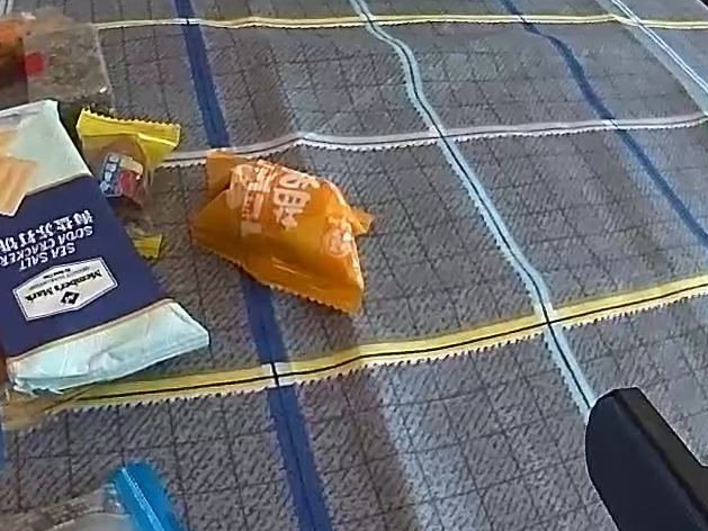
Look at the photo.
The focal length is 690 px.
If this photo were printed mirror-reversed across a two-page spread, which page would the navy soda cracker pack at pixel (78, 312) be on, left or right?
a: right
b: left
a
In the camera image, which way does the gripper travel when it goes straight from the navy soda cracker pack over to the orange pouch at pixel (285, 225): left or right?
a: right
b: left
a
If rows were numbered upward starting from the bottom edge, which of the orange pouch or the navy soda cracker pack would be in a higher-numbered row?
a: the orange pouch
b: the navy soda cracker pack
a
